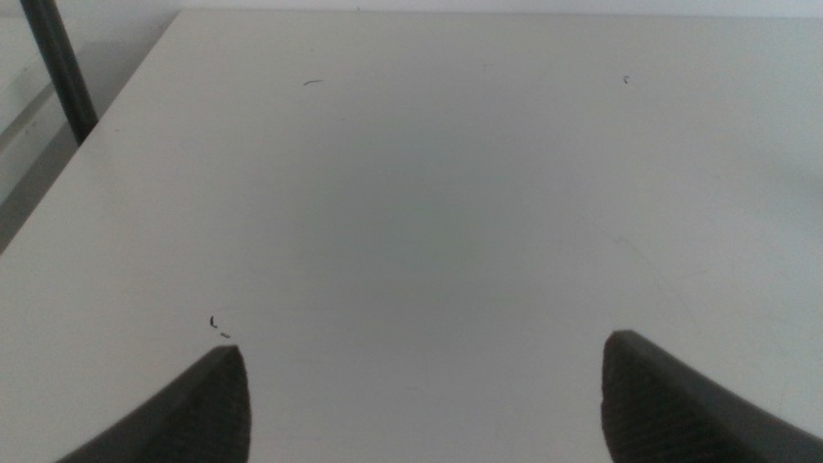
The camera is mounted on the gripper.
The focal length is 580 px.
From the fingertips, the distance to the dark post located at (x=58, y=70) comes to 15.3 in.
